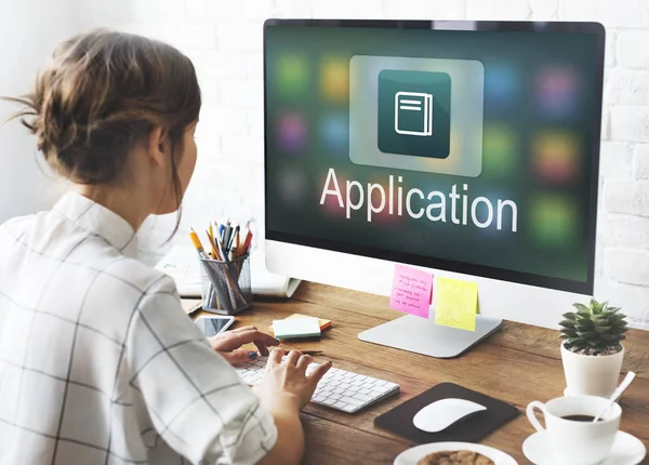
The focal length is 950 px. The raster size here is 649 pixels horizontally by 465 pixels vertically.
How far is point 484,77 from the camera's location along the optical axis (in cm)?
139

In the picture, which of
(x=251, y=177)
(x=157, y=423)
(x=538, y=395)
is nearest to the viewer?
(x=157, y=423)

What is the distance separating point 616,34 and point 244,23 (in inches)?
35.0

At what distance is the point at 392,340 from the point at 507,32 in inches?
21.1

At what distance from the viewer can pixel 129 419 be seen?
107cm

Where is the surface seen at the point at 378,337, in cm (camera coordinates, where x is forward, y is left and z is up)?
(160, -9, -18)

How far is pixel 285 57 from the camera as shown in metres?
1.62

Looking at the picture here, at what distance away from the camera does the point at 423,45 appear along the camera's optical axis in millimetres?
1445

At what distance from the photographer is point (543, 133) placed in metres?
1.35

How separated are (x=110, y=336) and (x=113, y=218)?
0.18 meters

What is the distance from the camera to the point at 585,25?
4.21 ft

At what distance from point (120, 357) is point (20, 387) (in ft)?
0.56

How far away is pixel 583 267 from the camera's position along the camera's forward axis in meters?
1.36

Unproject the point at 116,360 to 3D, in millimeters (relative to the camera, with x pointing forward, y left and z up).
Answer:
(1054, 230, -142)

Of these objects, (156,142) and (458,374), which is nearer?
(156,142)

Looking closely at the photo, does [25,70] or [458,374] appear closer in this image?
[458,374]

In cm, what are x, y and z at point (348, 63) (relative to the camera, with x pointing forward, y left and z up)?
(154, -4, 27)

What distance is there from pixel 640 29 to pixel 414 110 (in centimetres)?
47

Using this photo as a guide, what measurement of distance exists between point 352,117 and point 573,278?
0.44 m

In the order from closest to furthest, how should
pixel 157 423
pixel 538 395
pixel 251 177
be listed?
pixel 157 423 < pixel 538 395 < pixel 251 177

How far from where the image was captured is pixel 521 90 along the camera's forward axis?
1.36 m

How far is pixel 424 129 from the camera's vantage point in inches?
57.6

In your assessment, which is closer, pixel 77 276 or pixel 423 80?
pixel 77 276
